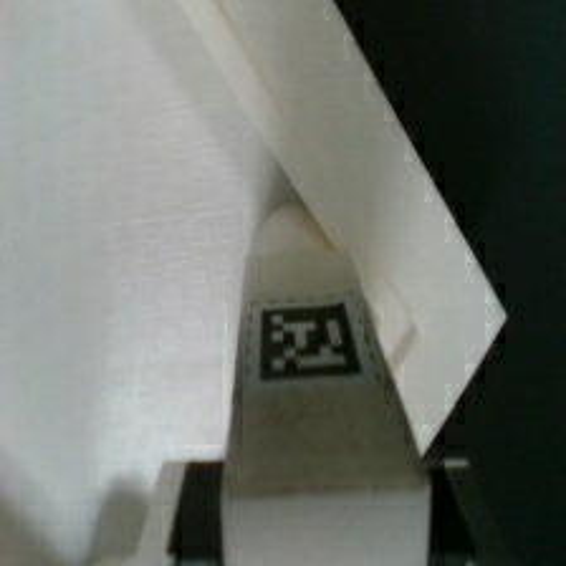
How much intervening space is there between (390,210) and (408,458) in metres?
0.061

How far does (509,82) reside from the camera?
13.9 cm

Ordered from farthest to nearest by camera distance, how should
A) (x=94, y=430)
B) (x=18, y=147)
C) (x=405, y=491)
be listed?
(x=94, y=430)
(x=18, y=147)
(x=405, y=491)

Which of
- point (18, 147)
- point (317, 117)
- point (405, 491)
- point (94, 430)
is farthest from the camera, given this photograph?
point (94, 430)

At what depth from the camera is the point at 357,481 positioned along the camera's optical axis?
0.060m

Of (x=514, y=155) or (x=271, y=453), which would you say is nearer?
(x=271, y=453)

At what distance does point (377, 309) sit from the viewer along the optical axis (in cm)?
12.3

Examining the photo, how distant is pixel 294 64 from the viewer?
0.349 feet

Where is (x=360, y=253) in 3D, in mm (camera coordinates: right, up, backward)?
(22, 4, -119)

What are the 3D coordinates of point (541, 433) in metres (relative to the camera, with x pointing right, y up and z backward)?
(0.108, -0.037, -0.169)

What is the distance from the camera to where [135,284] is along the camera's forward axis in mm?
147

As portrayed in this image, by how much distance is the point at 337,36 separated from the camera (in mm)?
105

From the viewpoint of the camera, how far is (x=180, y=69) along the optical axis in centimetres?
13.2

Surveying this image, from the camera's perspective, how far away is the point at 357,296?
93mm

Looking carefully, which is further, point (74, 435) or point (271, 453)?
point (74, 435)

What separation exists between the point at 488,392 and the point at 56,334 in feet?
0.556

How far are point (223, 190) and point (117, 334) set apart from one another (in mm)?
52

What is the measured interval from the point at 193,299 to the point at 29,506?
8.8 centimetres

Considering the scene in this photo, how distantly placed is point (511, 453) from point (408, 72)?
10.3cm

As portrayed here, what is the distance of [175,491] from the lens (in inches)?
3.08

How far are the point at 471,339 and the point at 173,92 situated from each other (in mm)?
107

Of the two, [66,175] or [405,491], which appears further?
[66,175]

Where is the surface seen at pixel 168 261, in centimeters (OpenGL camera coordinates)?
(-4.3, 0.3, -14.6)
